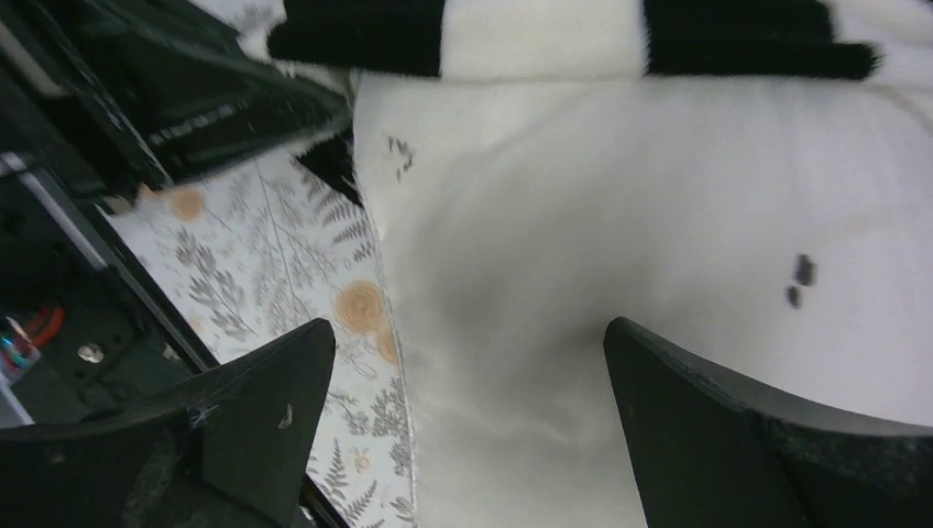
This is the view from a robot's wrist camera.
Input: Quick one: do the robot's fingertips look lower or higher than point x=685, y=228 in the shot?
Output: In the shot, the robot's fingertips appear lower than point x=685, y=228.
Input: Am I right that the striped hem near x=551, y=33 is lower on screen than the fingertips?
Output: No.
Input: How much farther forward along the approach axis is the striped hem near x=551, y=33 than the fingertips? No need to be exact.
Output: 8 cm or so.
